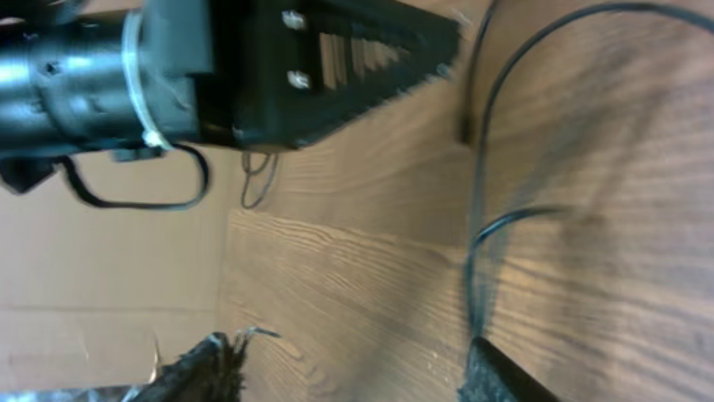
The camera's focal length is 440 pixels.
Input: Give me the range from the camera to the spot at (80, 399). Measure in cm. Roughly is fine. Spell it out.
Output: Ninety centimetres
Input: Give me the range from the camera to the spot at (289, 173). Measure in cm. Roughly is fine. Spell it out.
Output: Sixty-five centimetres
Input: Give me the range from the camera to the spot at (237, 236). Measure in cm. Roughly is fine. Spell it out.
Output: Eighty-six centimetres
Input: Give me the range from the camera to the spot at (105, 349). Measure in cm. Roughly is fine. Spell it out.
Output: Eighty-five centimetres
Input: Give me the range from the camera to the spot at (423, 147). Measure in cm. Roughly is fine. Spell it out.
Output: Thirty-eight centimetres
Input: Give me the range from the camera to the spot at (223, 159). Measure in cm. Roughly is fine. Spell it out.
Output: Ninety-three centimetres
